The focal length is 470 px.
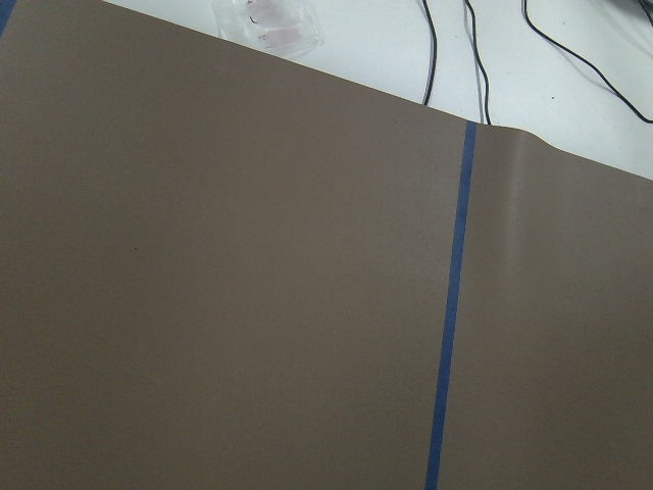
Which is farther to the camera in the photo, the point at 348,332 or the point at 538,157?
the point at 538,157

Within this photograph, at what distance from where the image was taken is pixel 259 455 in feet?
1.120

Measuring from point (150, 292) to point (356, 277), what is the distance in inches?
6.28

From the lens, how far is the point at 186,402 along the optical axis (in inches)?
13.24

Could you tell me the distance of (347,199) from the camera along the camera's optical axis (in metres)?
0.401

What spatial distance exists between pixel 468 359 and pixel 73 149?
0.355m

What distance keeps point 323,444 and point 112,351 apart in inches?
6.58

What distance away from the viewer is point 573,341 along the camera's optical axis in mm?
432

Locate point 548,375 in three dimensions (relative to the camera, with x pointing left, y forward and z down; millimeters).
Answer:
(-196, 418, 113)

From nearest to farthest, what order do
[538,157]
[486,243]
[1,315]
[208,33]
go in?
[1,315]
[486,243]
[538,157]
[208,33]

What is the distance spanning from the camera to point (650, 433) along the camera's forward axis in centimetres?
43.3

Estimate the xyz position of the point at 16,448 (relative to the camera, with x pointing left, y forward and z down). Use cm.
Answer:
(20.0, 30.4, 13.0)

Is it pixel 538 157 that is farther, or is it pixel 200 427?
pixel 538 157

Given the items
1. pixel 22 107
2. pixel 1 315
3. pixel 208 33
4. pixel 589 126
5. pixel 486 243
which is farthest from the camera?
pixel 589 126

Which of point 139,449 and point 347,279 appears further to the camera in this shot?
point 347,279

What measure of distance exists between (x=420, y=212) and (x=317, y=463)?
221mm

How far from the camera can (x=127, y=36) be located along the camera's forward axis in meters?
0.381

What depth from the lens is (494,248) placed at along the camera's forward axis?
429 millimetres

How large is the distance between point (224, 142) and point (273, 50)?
196 millimetres

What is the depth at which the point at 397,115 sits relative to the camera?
0.431 m

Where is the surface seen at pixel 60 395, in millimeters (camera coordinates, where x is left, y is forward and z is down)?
(178, 317, 100)

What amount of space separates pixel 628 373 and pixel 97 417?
0.452m

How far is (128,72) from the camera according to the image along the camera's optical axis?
375 millimetres
